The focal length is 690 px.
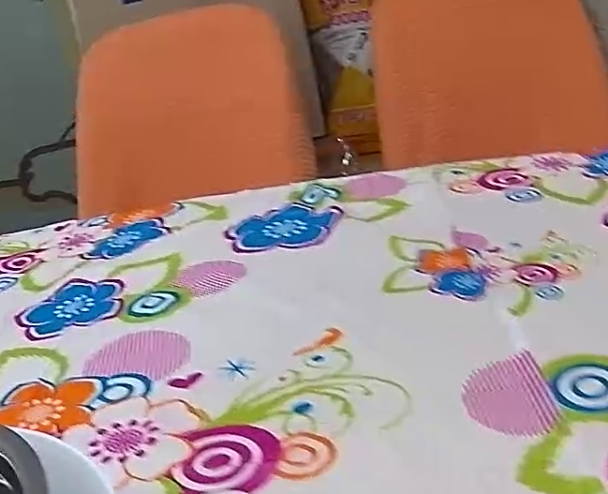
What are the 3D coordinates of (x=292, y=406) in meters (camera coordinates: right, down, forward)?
(-0.004, 0.075, 0.327)

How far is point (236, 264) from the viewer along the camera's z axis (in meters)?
0.486

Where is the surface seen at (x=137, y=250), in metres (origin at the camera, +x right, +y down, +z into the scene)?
(-0.131, 0.002, 0.542)

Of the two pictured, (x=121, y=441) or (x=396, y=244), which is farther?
(x=396, y=244)

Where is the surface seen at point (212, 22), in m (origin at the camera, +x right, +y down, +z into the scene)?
(-0.124, -0.336, 1.005)

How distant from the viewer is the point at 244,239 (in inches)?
20.74

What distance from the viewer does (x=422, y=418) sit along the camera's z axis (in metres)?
0.305

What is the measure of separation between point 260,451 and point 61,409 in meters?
0.122

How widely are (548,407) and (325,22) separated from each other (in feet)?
3.811

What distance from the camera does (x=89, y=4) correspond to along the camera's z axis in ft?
4.117

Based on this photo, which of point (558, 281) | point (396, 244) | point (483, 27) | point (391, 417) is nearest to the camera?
point (391, 417)

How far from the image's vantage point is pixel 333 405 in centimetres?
32.3

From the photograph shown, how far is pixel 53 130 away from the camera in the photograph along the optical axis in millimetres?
1599

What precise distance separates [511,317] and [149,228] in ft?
1.066

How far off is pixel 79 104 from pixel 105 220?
0.505m

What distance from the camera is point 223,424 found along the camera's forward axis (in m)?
0.321

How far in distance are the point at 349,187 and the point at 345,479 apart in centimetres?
35.5

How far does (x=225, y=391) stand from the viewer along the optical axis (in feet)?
1.135

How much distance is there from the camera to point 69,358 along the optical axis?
1.309ft

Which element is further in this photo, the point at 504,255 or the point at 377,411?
the point at 504,255

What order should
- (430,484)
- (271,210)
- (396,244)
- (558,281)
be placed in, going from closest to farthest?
(430,484)
(558,281)
(396,244)
(271,210)

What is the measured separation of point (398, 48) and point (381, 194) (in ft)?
1.667

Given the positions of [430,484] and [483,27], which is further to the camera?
[483,27]
